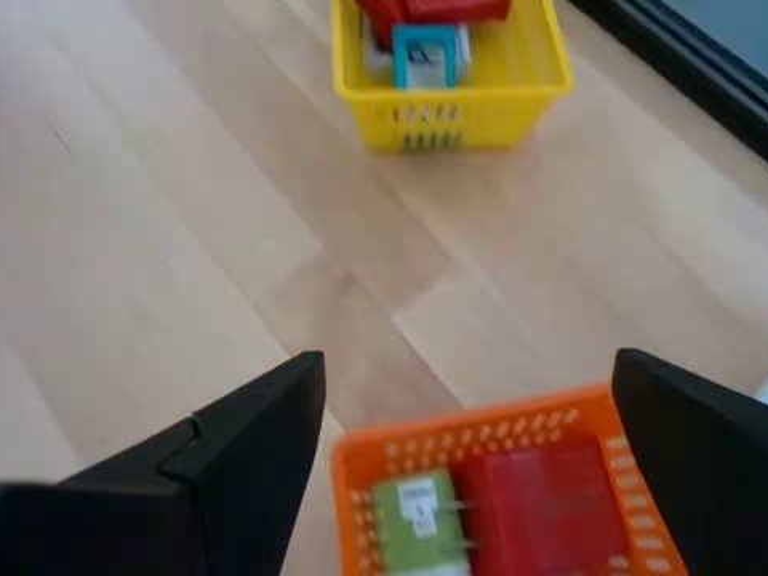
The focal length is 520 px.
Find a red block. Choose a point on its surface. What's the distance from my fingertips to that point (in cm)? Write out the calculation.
Where the fingertips would meet: at (477, 373), depth ≈ 10.9 cm
Red block: at (544, 527), depth ≈ 18.2 cm
Ahead = object depth − fingertip depth = 18.2 − 10.9 = 7.3 cm
Right of the fingertips ≈ 3.1 cm
Down from the fingertips ≈ 6.7 cm
Straight-line distance = √(ahead² + right² + down²) = √(7.3² + 3.1² + 6.7²) = 10.4 cm
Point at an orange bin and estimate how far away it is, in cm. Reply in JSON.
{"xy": [384, 453], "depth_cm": 18.3}
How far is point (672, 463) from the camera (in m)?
0.085
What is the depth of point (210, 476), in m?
0.061
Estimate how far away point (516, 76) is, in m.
0.302
